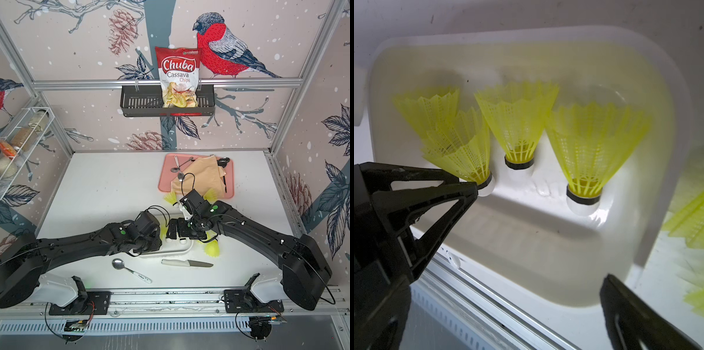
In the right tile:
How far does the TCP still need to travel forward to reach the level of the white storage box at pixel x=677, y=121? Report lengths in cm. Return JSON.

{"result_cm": 2.5}

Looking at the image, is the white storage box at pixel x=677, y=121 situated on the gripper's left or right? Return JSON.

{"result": "right"}

